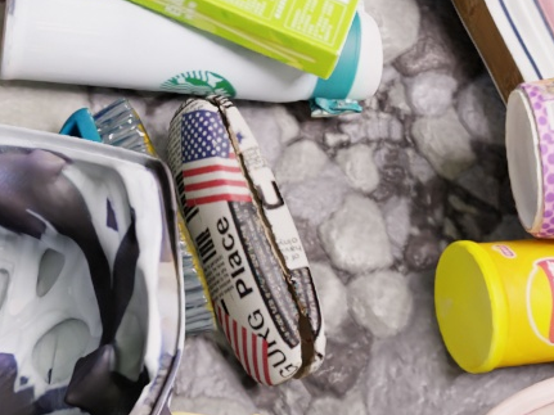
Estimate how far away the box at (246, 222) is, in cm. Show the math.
Opposite edges: (200, 98), (286, 381)
Real size across the view ~ 16.3 cm
Size in the image = sqrt((286 - 200)**2 + (381 - 98)**2) = 296 px
Focal length ~ 1180 px
Distance = focal length * real size / size in the image = 1180 * 16.3 / 296 = 65.0 cm
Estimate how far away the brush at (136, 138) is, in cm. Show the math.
Opposite edges: (74, 111), (216, 331)
Real size across the view ~ 14.2 cm
Size in the image = sqrt((216 - 74)**2 + (331 - 111)**2) = 262 px
Distance = focal length * real size / size in the image = 1180 * 14.2 / 262 = 64.0 cm
